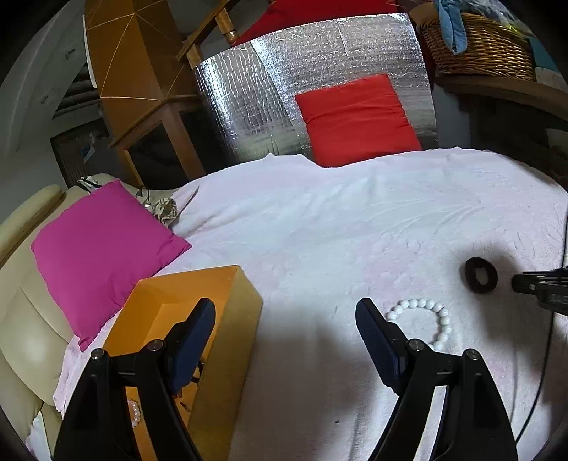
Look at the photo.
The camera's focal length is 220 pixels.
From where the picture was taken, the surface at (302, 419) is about 13.8 centimeters away.
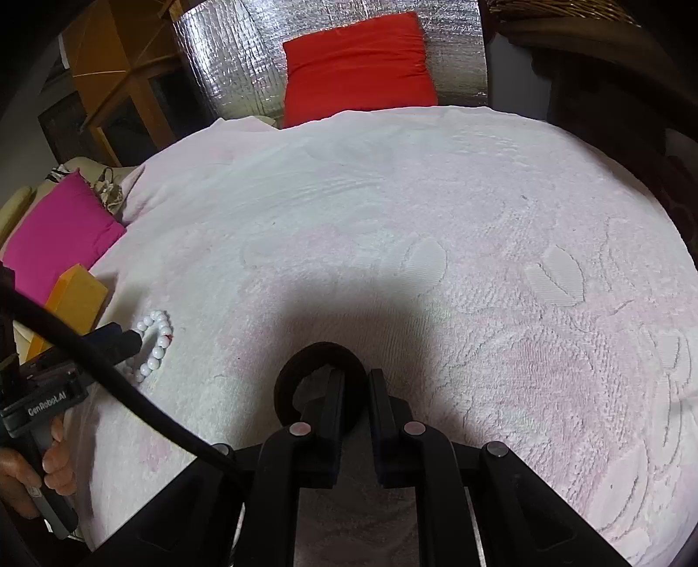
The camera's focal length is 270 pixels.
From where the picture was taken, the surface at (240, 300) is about 17.5 centimeters away.
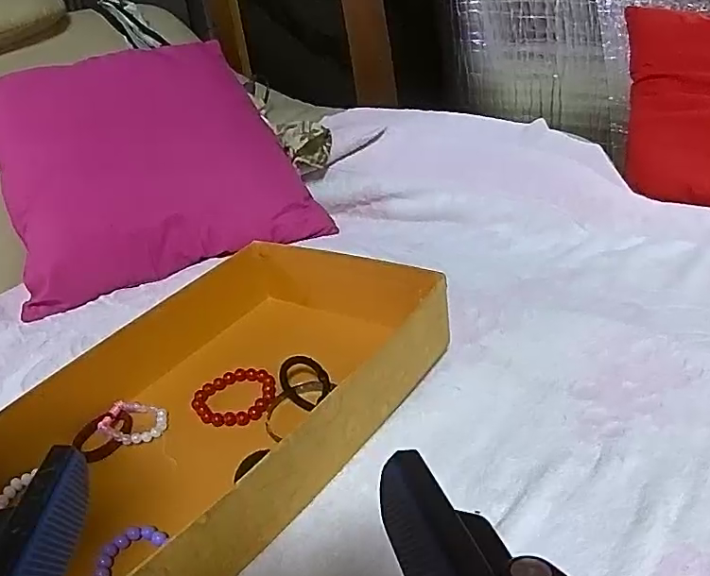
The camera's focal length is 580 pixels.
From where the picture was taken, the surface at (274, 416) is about 39.9 centimeters away.
